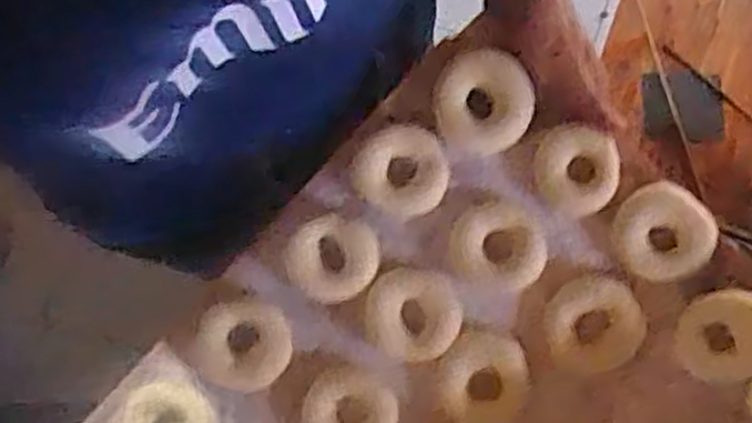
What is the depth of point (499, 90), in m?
0.60
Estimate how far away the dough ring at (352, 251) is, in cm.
63.0
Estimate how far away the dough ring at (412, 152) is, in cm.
61.6
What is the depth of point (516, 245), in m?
0.60
